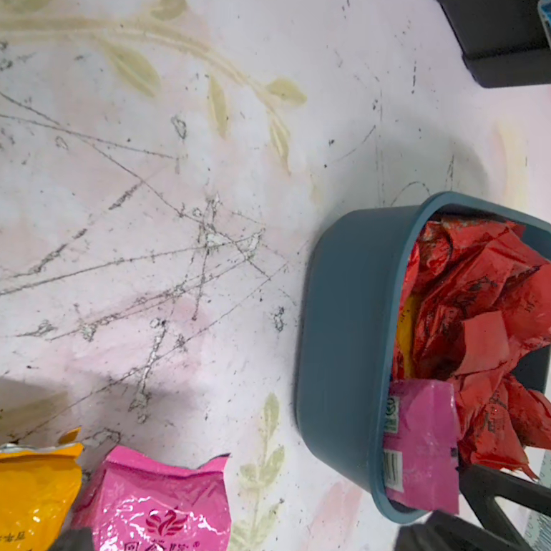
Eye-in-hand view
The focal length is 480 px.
For my lab report, what is the width of the pink packet at 423,422? Tell me briefly.
=> roughly 3.3 cm
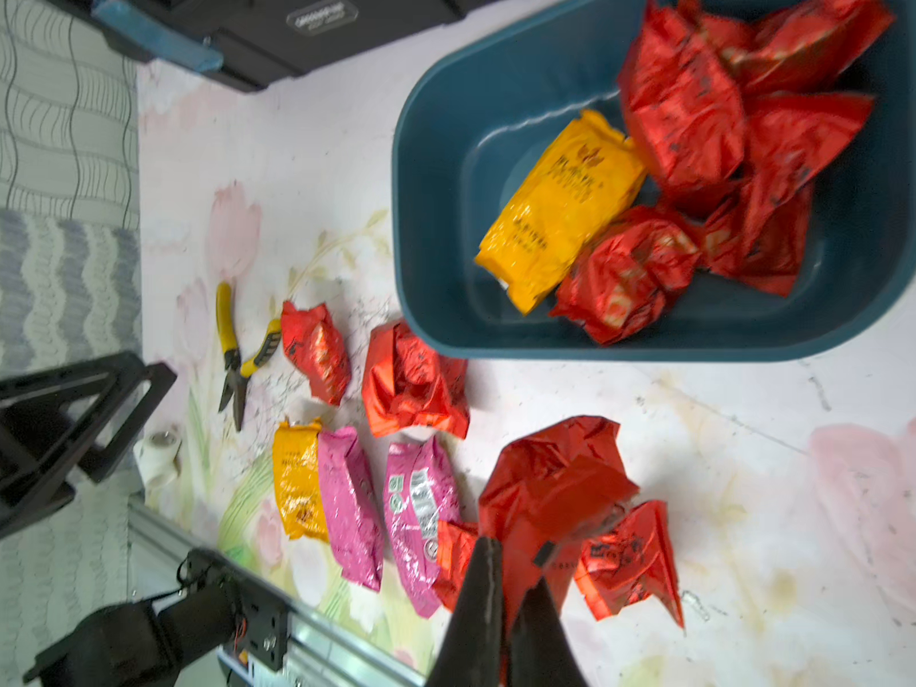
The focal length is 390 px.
For my lab report, what is the width of the red tea bag at 627,277? Tell me briefly.
=> roughly 4.9 cm
